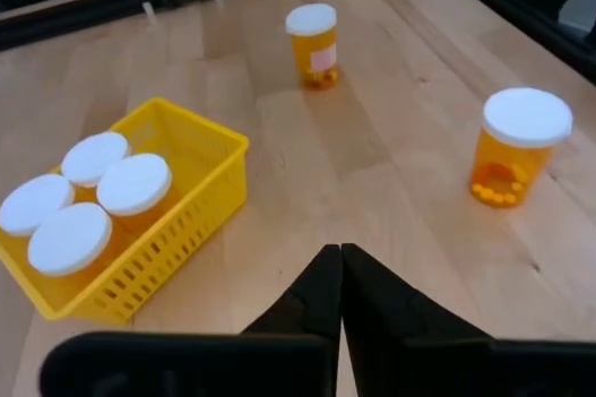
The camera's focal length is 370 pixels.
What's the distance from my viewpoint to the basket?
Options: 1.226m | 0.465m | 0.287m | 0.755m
0.287m
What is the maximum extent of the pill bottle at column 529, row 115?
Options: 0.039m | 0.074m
0.074m
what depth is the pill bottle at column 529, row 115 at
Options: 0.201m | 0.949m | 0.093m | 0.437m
0.201m
